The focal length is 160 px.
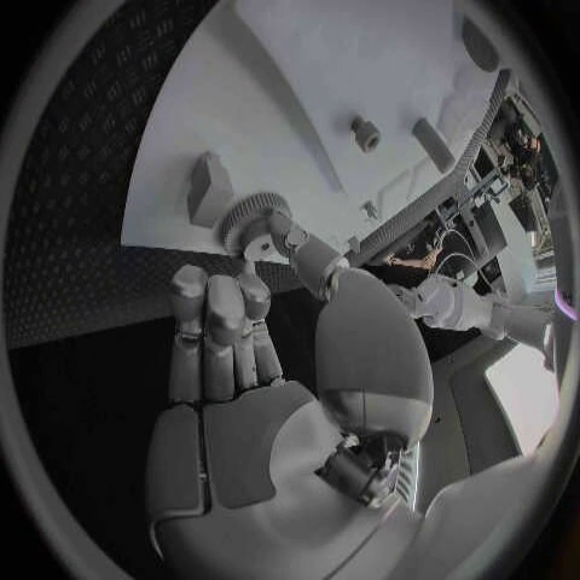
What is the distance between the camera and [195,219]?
6.4 centimetres

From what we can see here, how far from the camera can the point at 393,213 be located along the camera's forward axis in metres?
0.283

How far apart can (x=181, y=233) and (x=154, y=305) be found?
11.4cm

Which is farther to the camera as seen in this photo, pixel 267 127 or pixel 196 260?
pixel 196 260

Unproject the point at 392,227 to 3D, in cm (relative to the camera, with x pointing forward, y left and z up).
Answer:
(40.6, -31.3, 14.7)

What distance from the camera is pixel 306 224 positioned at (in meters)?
0.175

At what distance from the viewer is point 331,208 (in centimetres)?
17.0

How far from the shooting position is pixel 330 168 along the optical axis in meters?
0.115

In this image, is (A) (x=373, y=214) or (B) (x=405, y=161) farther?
(A) (x=373, y=214)

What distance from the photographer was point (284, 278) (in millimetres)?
324

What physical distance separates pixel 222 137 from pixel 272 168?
0.039 m

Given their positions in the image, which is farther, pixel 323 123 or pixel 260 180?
pixel 260 180

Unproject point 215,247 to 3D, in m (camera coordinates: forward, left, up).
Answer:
(0.137, 0.063, 0.031)

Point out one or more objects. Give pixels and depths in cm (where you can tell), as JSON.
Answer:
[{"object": "board", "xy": [302, 98]}, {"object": "toothed gear", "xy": [248, 220], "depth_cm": 10.9}]

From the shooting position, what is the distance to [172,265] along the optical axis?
12.9 centimetres

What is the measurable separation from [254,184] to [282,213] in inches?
1.07

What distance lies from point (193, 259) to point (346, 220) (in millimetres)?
198

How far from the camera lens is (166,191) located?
0.225 feet
